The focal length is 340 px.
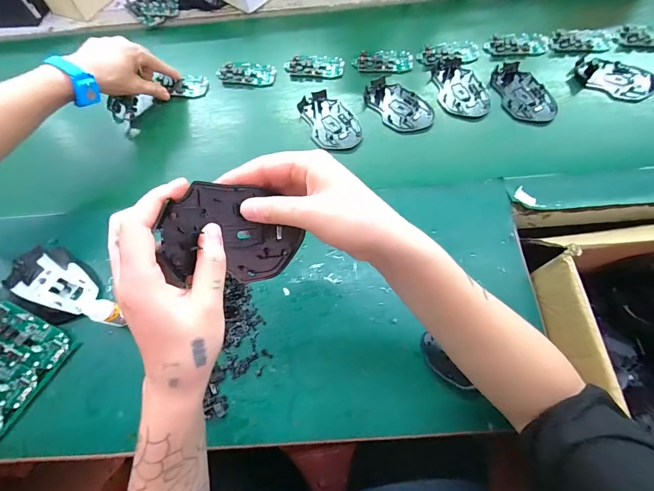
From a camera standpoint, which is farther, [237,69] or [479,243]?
[237,69]

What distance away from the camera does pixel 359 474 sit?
49.5 cm

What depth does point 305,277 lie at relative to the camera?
1.407 ft

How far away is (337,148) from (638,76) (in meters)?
0.477

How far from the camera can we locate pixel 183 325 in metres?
0.219

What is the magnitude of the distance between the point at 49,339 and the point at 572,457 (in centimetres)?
53.0

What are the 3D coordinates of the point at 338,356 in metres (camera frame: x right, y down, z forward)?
(0.013, 0.128, 0.390)

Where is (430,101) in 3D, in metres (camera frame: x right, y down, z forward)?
(0.161, -0.225, 0.529)

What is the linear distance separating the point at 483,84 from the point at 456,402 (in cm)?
46.7

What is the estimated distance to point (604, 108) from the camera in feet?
1.693

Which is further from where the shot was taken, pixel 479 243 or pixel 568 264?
pixel 479 243

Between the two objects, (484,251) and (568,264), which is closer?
(568,264)

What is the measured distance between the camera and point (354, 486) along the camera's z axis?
0.497 m

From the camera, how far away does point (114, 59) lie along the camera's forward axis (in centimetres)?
45.8

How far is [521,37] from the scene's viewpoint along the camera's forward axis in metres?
0.565

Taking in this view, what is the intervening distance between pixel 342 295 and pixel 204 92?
41.5 centimetres

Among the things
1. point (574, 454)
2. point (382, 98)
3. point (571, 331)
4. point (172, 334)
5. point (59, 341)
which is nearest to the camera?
point (172, 334)

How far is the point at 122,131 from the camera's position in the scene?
54.0cm

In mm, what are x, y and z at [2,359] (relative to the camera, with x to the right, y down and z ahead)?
(-362, 127, 379)

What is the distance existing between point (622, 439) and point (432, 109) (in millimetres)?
450

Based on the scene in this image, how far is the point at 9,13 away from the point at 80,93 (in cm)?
41.6

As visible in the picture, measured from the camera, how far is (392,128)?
1.700 feet

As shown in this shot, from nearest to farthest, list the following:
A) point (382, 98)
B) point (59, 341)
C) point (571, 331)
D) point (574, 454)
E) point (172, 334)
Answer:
point (172, 334)
point (574, 454)
point (571, 331)
point (59, 341)
point (382, 98)
